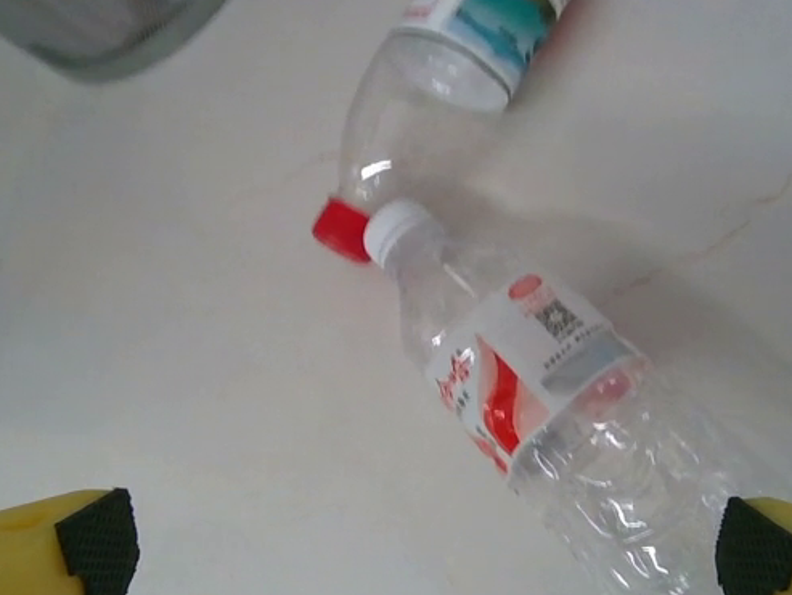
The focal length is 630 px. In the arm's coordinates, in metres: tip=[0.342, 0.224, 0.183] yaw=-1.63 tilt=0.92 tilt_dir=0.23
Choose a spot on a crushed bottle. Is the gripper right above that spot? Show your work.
Crushed bottle: pixel (558, 386)
Where the gripper would land: (580, 547)
Error right in the picture ≈ 0.005 m (as if seen from straight overhead; perspective puts the point's pixel left of the landing spot)
Error up in the picture ≈ 0.047 m
Picture right, in the arm's axes = (cos(yaw), sin(yaw)) = (cos(-1.63), sin(-1.63)) = (-0.059, -0.998)
Picture up, in the arm's axes = (-sin(yaw), cos(yaw)) = (0.998, -0.059)
Move = error right × picture right + error up × picture up = 0.005 × (-0.059, -0.998) + 0.047 × (0.998, -0.059) = (0.047, -0.008) m
Target = tip + move = (0.342, 0.224) + (0.047, -0.008) = (0.389, 0.216) m
Distance to move = √(0.047² + (-0.008)²) = 0.048 m
Lined up (within 0.02 m)? 0.048 ≥ 0.02, so no
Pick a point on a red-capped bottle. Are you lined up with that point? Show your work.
Red-capped bottle: pixel (461, 32)
Where the gripper would land: (580, 547)
Error right in the picture ≈ -0.025 m
Error up in the picture ≈ 0.212 m
Picture right, in the arm's axes = (cos(yaw), sin(yaw)) = (cos(-1.63), sin(-1.63)) = (-0.059, -0.998)
Picture up, in the arm's axes = (-sin(yaw), cos(yaw)) = (0.998, -0.059)
Move = error right × picture right + error up × picture up = -0.025 × (-0.059, -0.998) + 0.212 × (0.998, -0.059) = (0.213, 0.012) m
Target = tip + move = (0.342, 0.224) + (0.213, 0.012) = (0.555, 0.236) m
Distance to move = √(0.213² + 0.012²) = 0.213 m
Lined up (within 0.02 m)? 0.213 ≥ 0.02, so no
